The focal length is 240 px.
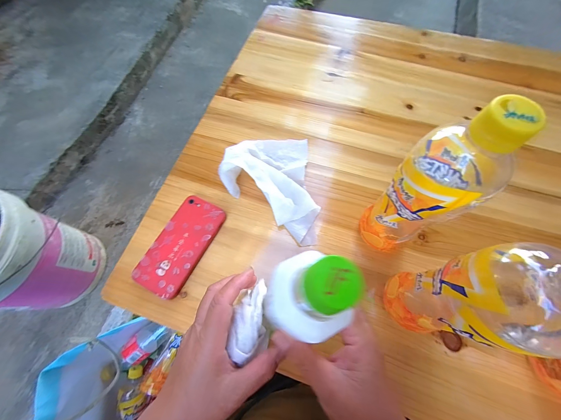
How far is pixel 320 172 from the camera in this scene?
0.380 m

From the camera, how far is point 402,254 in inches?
12.71

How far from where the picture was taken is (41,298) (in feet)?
2.249

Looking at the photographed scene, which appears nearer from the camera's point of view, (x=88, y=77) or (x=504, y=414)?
(x=504, y=414)

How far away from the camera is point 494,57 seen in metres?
0.465

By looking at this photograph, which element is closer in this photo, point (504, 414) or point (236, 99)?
point (504, 414)

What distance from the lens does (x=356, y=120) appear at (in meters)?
0.411

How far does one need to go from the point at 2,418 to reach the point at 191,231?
0.978 metres

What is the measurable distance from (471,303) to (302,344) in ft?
0.408

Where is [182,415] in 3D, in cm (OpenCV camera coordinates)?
(-7.5, 15.8, 18.1)

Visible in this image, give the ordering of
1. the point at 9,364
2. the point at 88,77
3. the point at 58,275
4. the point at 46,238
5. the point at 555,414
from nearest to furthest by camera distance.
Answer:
the point at 555,414 → the point at 46,238 → the point at 58,275 → the point at 9,364 → the point at 88,77

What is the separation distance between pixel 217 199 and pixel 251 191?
5.3 cm

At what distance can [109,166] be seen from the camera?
989 mm

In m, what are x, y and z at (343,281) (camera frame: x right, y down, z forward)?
(0.033, 0.037, 0.123)

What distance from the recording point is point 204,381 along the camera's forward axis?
0.187 metres

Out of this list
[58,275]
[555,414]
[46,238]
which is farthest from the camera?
[58,275]

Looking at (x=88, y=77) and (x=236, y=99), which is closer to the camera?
(x=236, y=99)

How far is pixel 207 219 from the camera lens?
0.339 metres

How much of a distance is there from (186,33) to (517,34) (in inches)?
63.59

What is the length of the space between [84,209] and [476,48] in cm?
130.6

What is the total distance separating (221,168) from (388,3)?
1771 millimetres

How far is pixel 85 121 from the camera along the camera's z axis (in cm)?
100.2

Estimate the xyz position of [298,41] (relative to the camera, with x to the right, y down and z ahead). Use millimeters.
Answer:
(38, -353, 494)
